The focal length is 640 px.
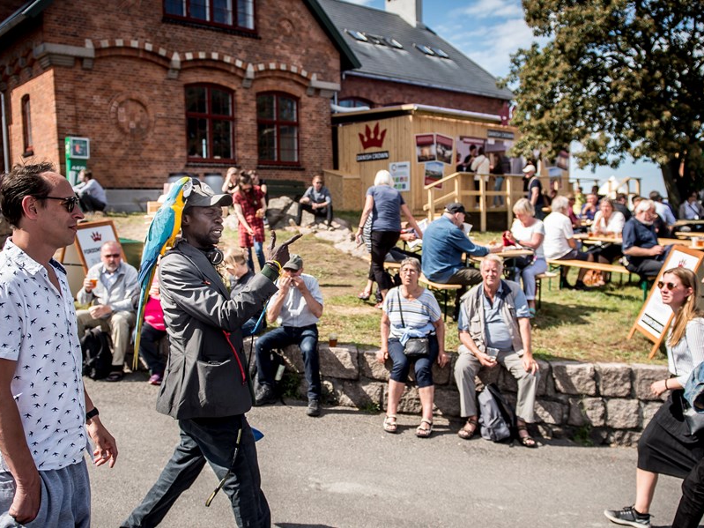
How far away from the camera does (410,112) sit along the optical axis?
1853 centimetres

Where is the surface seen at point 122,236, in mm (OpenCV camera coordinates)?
(-4660, -555, 13275)

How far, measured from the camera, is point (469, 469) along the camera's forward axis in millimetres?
4843

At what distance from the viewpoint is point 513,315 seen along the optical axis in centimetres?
581

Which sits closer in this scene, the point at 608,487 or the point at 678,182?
the point at 608,487

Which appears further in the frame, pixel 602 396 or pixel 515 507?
pixel 602 396

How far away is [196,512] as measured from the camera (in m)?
4.04

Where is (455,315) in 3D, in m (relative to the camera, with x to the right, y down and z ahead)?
(1.27, 0.63, 7.80)

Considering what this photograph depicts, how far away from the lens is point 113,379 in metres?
6.65

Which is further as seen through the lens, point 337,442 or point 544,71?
point 544,71

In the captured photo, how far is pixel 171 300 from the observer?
3.06 meters

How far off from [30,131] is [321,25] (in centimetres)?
882

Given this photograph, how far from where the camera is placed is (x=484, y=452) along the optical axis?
17.0 feet

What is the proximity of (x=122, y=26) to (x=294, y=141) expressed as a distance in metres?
5.62

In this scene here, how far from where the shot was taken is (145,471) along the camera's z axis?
465 centimetres

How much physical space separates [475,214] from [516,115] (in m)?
3.58

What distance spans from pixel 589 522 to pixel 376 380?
245cm

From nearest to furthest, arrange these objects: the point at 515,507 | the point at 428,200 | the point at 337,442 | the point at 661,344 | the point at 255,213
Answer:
the point at 515,507 → the point at 337,442 → the point at 661,344 → the point at 255,213 → the point at 428,200

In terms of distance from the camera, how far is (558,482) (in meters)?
4.67

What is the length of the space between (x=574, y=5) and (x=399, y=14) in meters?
15.1

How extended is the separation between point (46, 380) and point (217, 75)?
55.5 ft

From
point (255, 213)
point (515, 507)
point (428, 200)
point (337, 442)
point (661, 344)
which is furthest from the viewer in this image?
point (428, 200)

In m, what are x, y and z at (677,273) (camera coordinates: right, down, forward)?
(2.39, 0.07, 4.58)
